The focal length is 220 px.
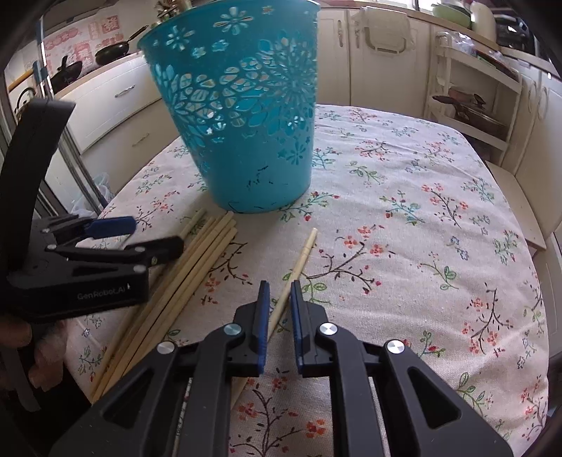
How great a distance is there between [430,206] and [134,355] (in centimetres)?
26.4

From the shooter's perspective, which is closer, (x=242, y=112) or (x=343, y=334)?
(x=343, y=334)

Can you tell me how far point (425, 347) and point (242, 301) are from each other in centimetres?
11.6

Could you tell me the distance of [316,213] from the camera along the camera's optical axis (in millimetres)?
171

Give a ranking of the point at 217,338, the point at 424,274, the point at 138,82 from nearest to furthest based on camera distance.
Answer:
the point at 217,338, the point at 424,274, the point at 138,82

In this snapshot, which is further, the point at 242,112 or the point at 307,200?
the point at 307,200

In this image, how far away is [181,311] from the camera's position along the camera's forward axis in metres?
0.13

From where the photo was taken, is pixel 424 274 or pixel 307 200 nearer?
pixel 424 274

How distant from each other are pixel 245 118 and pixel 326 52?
0.99m

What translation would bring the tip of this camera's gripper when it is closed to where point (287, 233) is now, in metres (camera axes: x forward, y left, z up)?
(0.033, -0.004, 0.038)

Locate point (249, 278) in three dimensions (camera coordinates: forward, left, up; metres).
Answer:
(0.140, 0.021, -0.029)

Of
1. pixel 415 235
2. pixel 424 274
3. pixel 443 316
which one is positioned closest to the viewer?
pixel 443 316

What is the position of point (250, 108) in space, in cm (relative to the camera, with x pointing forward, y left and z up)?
(10.8, 1.8, 7.3)

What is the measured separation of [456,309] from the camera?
10.0 cm

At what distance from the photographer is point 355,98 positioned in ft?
2.75

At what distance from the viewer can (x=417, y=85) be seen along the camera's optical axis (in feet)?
2.11

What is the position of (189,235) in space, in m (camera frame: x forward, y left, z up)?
(0.174, 0.078, 0.000)

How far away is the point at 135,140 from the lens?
968 mm

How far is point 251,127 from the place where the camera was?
118 millimetres

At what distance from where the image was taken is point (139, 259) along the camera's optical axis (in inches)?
4.08

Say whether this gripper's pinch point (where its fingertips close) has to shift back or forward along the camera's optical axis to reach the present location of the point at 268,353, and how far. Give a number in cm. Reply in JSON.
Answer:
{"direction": "back", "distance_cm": 2.3}

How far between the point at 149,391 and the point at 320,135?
295 millimetres

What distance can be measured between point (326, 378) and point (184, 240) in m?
0.15

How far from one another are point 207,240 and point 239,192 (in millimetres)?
44

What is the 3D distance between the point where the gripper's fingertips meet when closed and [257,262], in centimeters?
3.2

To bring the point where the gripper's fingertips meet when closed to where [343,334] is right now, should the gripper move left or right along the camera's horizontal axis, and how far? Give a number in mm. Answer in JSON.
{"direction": "right", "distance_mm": 23}

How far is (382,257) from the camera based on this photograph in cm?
13.6
